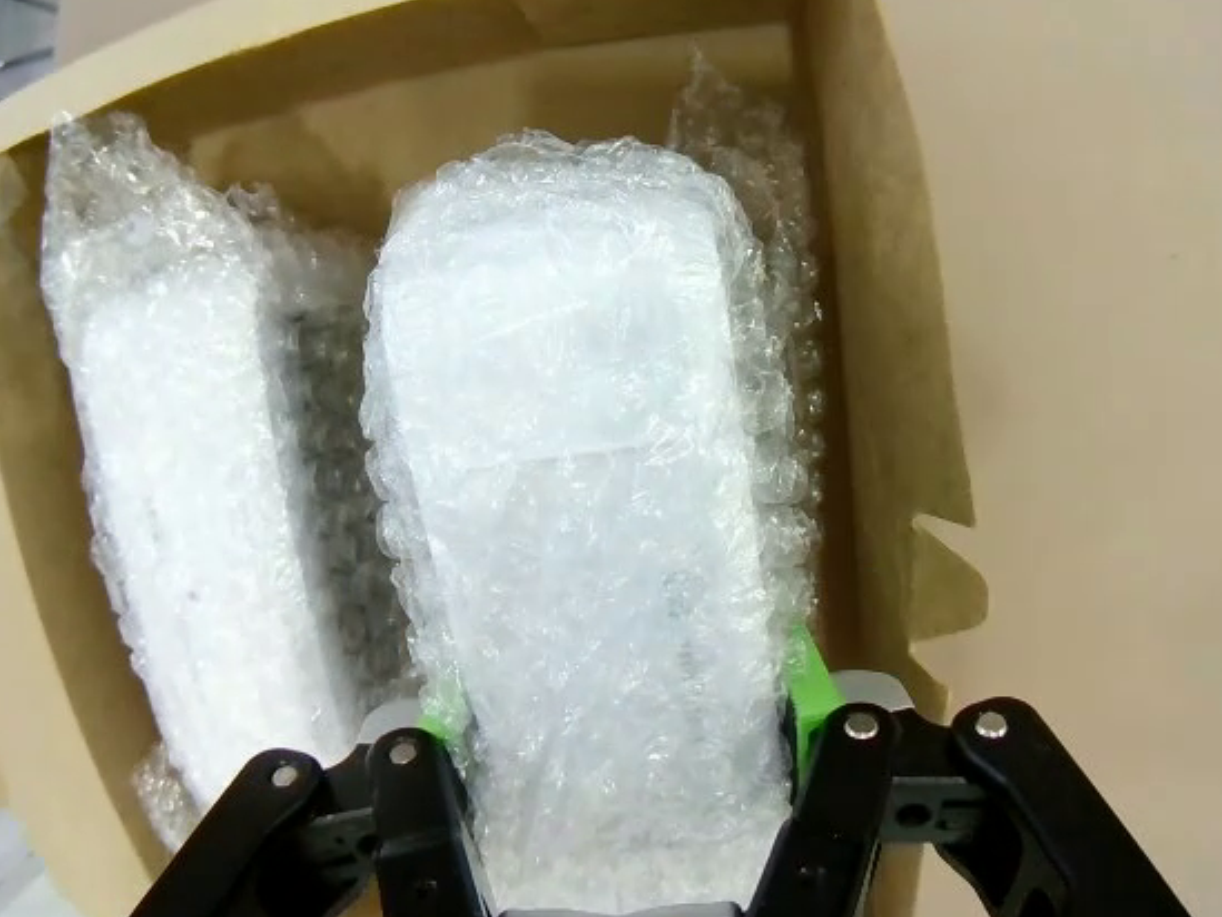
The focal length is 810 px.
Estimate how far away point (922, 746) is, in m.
0.100
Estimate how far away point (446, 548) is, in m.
0.106
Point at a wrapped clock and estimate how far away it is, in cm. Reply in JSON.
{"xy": [559, 506], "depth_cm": 10.5}
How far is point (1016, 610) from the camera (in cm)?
20.8
